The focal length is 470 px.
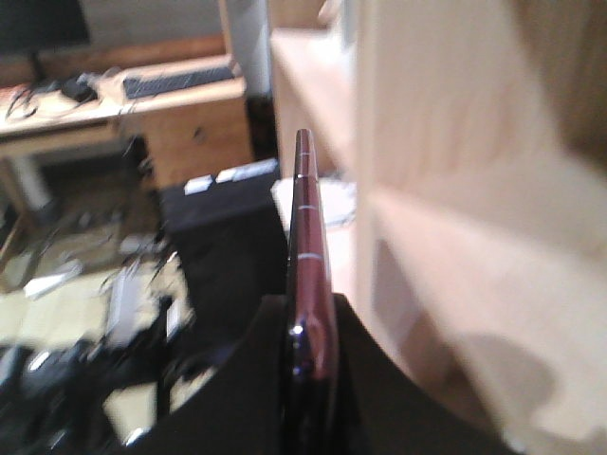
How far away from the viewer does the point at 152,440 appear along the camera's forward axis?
0.194 feet

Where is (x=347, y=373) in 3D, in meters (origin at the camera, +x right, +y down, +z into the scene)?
(0.007, 0.028, 0.081)

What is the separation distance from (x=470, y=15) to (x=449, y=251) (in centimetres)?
19.3

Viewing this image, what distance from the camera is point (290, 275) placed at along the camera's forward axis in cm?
10.2

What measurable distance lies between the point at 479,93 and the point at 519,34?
0.057 metres

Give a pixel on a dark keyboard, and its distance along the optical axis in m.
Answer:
(175, 84), 1.644 m

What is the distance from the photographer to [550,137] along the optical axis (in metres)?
0.488

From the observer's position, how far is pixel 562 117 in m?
0.478

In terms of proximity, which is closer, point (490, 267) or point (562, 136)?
point (490, 267)

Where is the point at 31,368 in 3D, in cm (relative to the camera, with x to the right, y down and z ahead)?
(-25.3, 14.4, 43.8)

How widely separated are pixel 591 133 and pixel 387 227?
25.0 centimetres

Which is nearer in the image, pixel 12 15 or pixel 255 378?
pixel 255 378

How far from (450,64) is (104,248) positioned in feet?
5.805

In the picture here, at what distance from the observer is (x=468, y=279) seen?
369 millimetres

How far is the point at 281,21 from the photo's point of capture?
36.39 inches

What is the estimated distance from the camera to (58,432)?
1.439 ft

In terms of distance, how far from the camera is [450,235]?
40.9 centimetres

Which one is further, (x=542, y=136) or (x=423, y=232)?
(x=542, y=136)
